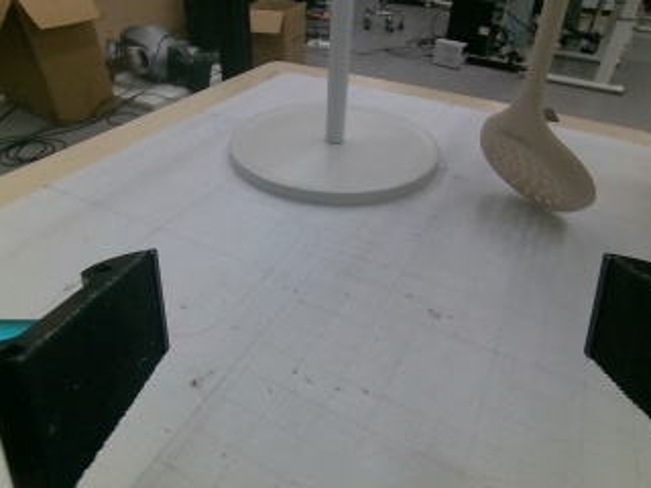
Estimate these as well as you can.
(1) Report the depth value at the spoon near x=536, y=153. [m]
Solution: 0.32
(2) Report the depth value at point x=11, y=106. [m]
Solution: 2.28
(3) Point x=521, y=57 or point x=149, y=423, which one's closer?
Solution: point x=149, y=423
